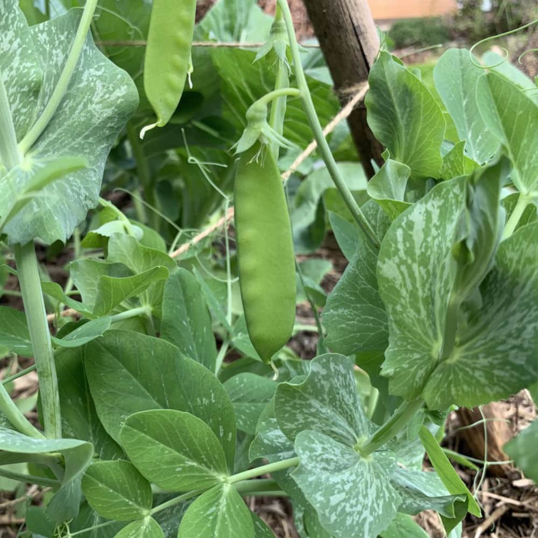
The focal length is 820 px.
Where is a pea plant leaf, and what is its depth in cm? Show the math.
Pixel: (419, 284)
Opposite edges: (401, 395), (437, 185)
Span in pixels = √((437 − 401)² + (395 − 185)²) = 213 px
True span ≈ 7.0 cm
Distance = focal length × true span / span in pixels = 820 × 7.0 / 213 = 26.9 cm
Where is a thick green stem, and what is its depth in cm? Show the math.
Pixel: (40, 338)
Opposite edges: (25, 245), (56, 437)
Span in pixels = √((56 − 25)² + (437 − 245)²) = 194 px
True span ≈ 7.5 cm
Distance = focal length × true span / span in pixels = 820 × 7.5 / 194 = 31.7 cm
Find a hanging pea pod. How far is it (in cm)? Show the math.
Pixel: (264, 251)
Opposite edges: (256, 143), (269, 361)
Span in pixels = √((269 − 256)² + (361 − 143)²) = 218 px
True span ≈ 8.0 cm
Distance = focal length × true span / span in pixels = 820 × 8.0 / 218 = 30.1 cm
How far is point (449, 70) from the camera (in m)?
0.356
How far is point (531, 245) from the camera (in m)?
0.251
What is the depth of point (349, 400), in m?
0.301
